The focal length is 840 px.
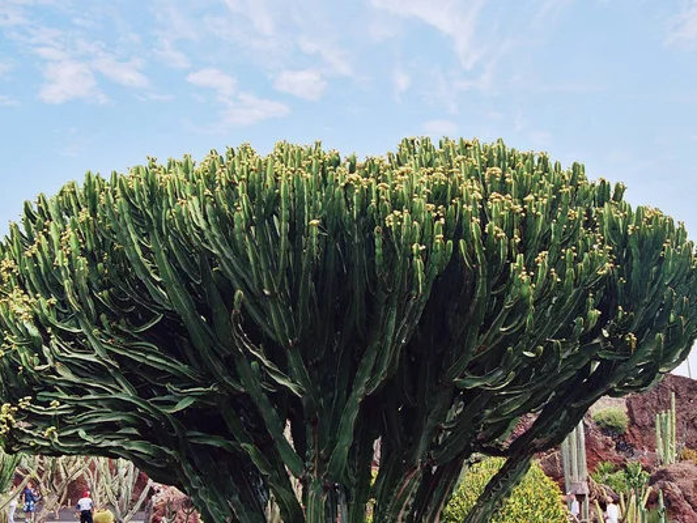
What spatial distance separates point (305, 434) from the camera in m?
10.3

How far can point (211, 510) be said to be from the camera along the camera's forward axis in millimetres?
9949

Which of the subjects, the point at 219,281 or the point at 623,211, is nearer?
the point at 219,281

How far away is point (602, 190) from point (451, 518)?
6925 mm

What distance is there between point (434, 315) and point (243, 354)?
226cm

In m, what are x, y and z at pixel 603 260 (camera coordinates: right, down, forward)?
(2.91, -0.01, 9.63)

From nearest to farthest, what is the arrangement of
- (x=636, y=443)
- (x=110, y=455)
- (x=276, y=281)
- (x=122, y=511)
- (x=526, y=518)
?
1. (x=276, y=281)
2. (x=110, y=455)
3. (x=526, y=518)
4. (x=122, y=511)
5. (x=636, y=443)

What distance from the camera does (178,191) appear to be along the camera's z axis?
360 inches

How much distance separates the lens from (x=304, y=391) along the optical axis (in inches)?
365

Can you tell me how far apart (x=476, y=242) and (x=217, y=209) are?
2.68 meters

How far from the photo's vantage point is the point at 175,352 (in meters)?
10.4

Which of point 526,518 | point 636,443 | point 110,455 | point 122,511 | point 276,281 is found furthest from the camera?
point 636,443

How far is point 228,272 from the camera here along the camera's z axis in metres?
8.64

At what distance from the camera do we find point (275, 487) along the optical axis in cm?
985

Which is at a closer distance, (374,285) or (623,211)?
(374,285)

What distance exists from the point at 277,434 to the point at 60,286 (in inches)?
121

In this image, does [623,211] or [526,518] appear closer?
[623,211]

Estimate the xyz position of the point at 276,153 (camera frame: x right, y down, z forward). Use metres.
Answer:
(-0.85, -1.28, 10.03)

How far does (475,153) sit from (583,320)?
8.11 feet

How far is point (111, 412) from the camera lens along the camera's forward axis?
9553 millimetres

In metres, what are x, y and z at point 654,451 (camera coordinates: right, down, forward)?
(12.21, 7.59, 33.66)

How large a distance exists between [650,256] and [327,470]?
471 cm

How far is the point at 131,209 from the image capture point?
964 cm
